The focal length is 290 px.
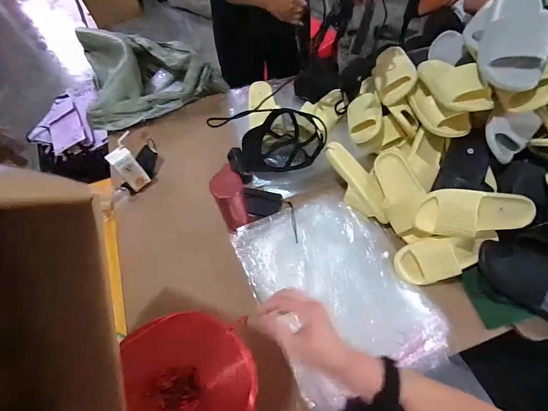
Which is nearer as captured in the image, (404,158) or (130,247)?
(130,247)

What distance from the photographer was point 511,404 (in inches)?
35.99

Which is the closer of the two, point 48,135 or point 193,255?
point 193,255

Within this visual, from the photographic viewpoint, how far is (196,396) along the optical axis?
533 mm

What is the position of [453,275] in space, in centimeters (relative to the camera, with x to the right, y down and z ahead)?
(43.4, 16.9, 69.3)

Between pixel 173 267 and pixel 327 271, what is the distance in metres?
0.395

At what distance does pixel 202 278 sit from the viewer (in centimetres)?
77.8

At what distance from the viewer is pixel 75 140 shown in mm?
1041

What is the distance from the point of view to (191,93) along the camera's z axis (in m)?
0.999

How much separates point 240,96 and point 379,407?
0.928 meters

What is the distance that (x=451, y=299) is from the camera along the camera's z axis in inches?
27.84

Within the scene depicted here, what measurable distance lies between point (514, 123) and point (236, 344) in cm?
78.9

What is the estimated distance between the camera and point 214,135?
930mm

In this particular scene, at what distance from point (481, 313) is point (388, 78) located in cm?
65.9

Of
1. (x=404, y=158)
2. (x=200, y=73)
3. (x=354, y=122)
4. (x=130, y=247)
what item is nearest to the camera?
(x=130, y=247)

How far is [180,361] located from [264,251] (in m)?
0.287

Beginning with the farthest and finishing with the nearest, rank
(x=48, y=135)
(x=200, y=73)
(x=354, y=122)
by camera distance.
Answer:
(x=48, y=135) → (x=200, y=73) → (x=354, y=122)

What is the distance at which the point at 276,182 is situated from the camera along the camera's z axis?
0.849m

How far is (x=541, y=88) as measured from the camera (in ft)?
1.971

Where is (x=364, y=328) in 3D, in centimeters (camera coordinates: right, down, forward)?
(20.6, 27.8, 65.1)

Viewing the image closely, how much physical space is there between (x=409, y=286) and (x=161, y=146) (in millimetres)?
812

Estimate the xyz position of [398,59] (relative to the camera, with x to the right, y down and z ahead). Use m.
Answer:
(0.354, -0.414, 0.812)

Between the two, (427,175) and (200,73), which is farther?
(200,73)
